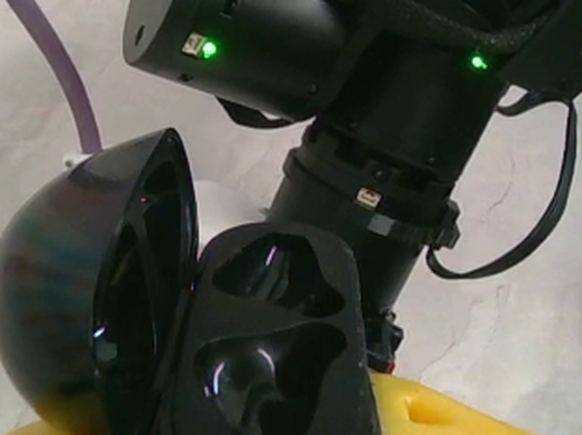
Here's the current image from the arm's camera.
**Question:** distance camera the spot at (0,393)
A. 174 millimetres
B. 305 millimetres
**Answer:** B.

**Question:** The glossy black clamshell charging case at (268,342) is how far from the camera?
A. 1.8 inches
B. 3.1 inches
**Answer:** B.

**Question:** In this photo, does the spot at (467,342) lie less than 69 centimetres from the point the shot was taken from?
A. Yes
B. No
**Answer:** A.

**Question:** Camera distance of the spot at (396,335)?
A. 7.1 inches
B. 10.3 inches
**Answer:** B.

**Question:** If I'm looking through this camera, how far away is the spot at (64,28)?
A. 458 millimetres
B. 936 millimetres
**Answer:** A.

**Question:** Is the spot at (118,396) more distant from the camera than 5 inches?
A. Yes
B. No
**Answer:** B.

